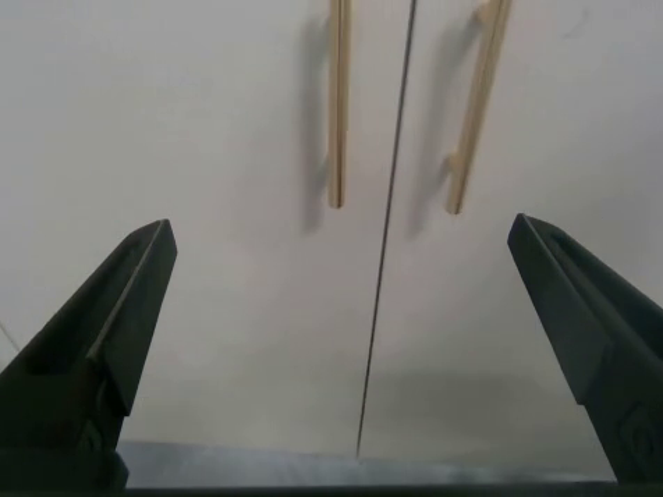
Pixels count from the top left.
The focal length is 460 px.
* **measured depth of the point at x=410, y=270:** 39.5 cm
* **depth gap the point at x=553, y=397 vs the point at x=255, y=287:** 11.2 cm
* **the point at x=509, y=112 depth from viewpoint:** 29.3 cm
